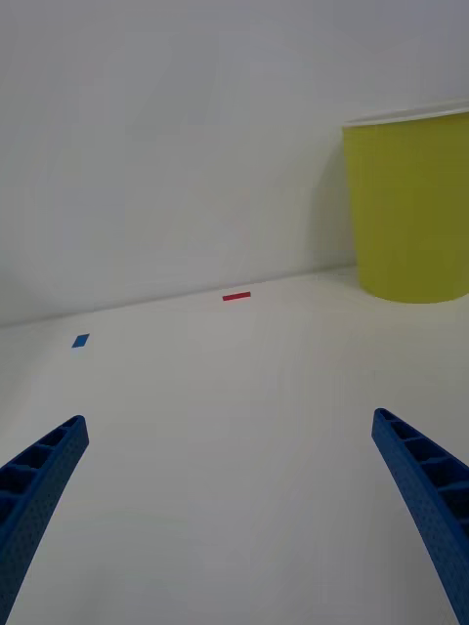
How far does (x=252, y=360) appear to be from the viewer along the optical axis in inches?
18.20

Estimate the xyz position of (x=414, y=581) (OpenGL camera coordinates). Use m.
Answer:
(0.105, -0.154, -0.219)

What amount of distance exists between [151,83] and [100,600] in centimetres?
56.6

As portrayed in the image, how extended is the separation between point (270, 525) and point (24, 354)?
18.89 inches

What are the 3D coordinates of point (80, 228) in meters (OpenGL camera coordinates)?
(-0.241, 0.137, -0.605)

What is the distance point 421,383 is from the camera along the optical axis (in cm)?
37.4

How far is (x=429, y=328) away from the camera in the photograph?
0.456 m

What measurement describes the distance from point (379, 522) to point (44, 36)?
2.105 feet

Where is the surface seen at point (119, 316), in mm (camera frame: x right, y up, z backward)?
(-189, -4, -639)

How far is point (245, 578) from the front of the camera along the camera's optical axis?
237 millimetres

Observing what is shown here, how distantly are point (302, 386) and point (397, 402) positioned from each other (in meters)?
0.093

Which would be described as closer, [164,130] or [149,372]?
[149,372]

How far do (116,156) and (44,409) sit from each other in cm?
36.3

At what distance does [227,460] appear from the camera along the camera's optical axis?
0.329 metres

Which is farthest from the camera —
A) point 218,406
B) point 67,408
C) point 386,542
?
point 67,408

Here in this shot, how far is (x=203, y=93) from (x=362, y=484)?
1.682ft

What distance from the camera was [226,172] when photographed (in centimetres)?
57.4

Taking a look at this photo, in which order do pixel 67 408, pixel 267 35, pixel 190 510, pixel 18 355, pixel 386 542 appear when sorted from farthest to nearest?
pixel 18 355, pixel 267 35, pixel 67 408, pixel 190 510, pixel 386 542

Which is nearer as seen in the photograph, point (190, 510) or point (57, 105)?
point (190, 510)

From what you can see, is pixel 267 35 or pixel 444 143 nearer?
pixel 444 143

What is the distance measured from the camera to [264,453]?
1.078ft

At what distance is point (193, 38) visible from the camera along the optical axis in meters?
0.494

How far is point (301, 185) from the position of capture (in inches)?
23.20
